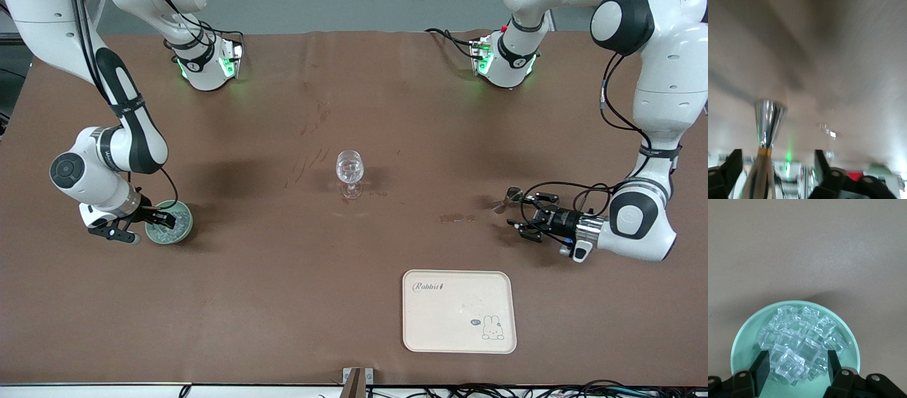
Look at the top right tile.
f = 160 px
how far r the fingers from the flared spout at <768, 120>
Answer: 0.045 metres.
